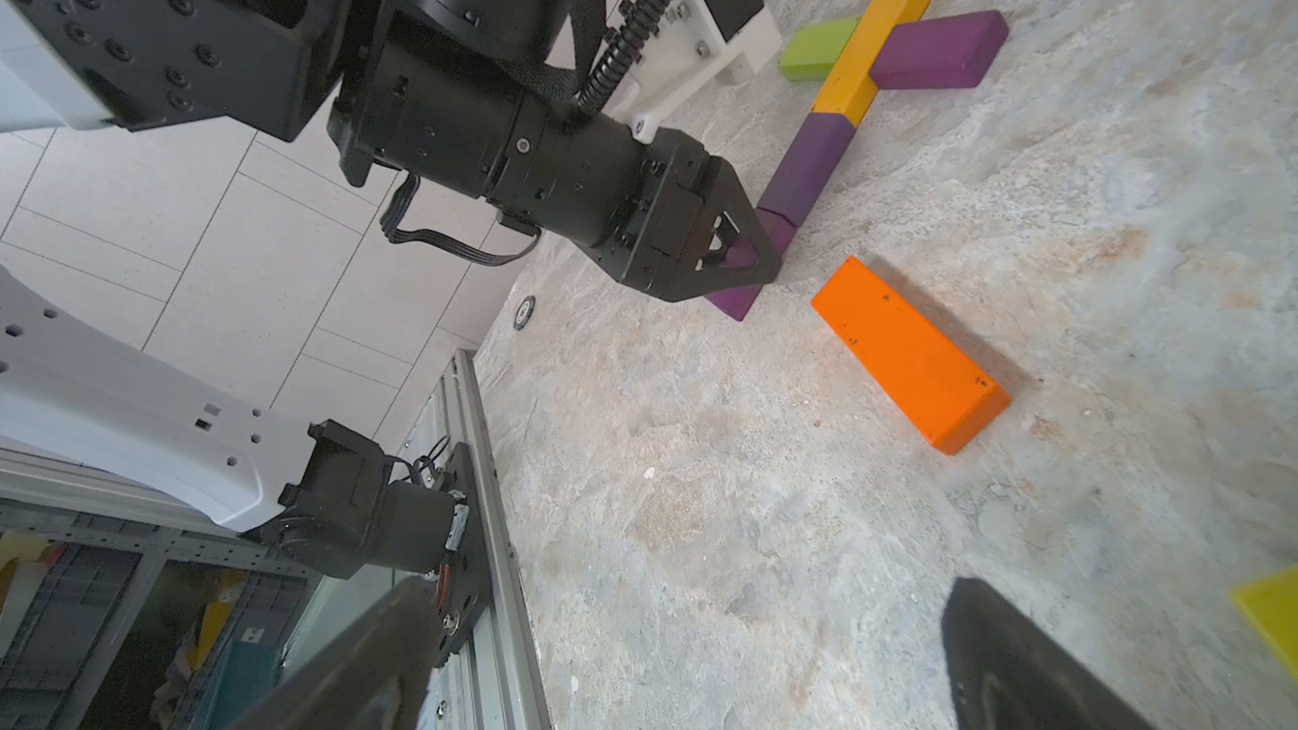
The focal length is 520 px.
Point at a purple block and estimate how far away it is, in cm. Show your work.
Location: (823, 139)
Opposite edges: (779, 214), (837, 114)
Span in pixels = sqrt((837 - 779)^2 + (214 - 114)^2) = 116 px
Physical span ≈ 6.2 cm
Distance = focal length * physical span / span in pixels = 520 * 6.2 / 116 = 27.8 cm
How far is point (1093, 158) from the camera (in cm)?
19.5
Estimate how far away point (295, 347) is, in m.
0.67
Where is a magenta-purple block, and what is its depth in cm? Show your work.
Location: (937, 54)
Opposite edges: (934, 19), (944, 88)
Span in pixels = sqrt((944 - 934)^2 + (88 - 19)^2) = 70 px
Physical span ≈ 3.5 cm
Distance = focal length * physical span / span in pixels = 520 * 3.5 / 70 = 26.0 cm
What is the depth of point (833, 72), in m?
0.31
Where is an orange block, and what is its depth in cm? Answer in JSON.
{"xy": [947, 394], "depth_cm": 18.4}
